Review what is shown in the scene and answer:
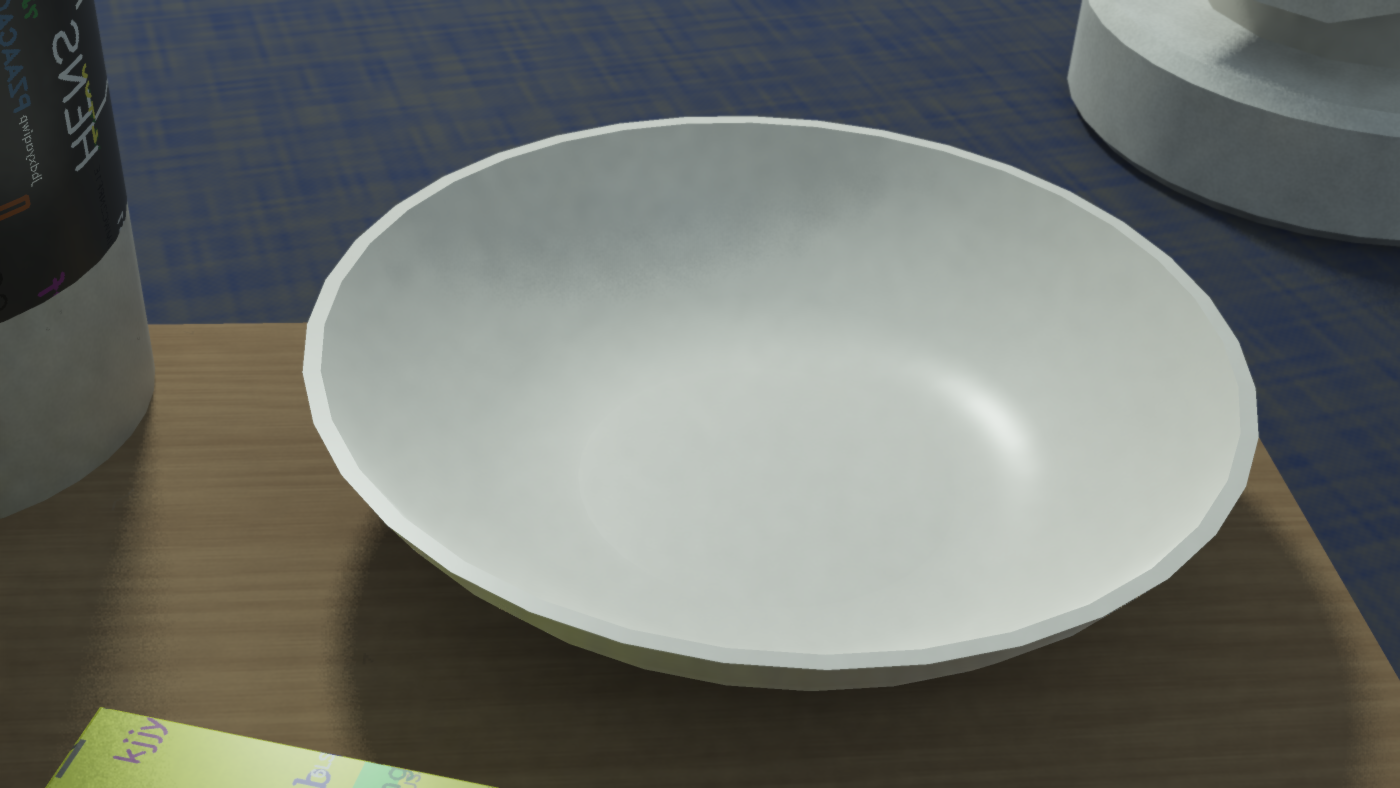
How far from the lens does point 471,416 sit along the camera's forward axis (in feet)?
1.083

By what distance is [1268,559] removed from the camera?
325mm

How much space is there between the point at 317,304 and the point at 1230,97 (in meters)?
0.227

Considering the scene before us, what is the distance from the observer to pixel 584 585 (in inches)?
11.92

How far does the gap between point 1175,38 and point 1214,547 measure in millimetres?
157

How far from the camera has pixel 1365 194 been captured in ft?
1.347

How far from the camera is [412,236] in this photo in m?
0.339

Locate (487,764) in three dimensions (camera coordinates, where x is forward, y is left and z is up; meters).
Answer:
(0.275, 0.034, -0.059)

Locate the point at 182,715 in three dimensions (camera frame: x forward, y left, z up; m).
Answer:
(0.280, 0.084, -0.052)

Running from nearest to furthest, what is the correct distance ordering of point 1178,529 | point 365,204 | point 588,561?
1. point 1178,529
2. point 588,561
3. point 365,204

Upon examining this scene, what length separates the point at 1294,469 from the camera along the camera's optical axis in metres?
0.348

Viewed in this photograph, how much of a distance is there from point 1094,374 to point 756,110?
0.157 meters

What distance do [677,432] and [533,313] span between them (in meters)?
0.041

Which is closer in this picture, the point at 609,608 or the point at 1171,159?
the point at 609,608

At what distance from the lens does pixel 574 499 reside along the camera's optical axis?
32.3cm

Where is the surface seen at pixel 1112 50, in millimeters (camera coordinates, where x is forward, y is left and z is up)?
(441, -105, 88)

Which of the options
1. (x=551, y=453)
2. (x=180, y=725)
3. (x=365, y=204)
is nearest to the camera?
(x=180, y=725)

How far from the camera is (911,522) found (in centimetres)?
32.2

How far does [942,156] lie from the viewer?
37.0 cm

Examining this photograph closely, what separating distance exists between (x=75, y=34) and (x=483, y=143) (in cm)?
15.6

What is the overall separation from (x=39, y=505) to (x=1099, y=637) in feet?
0.638

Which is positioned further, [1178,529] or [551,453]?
[551,453]

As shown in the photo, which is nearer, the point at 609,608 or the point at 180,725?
the point at 180,725
